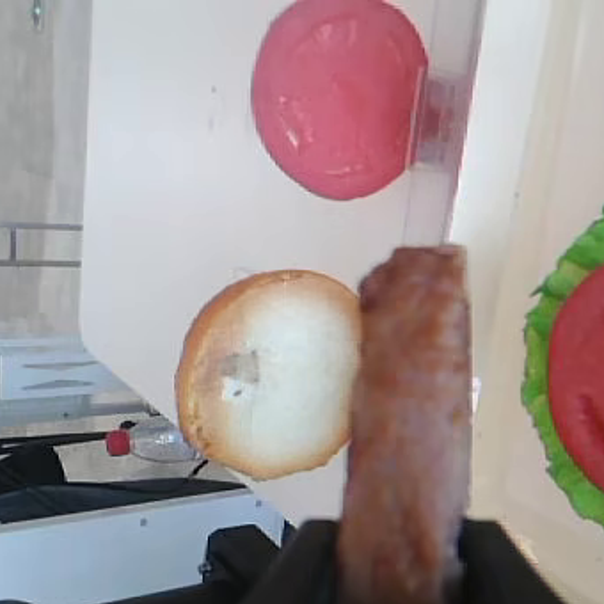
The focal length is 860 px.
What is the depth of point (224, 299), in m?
0.356
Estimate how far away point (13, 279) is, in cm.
324.5
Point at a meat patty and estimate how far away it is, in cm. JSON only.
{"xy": [409, 445], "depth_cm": 10.0}
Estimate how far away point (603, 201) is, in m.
0.308
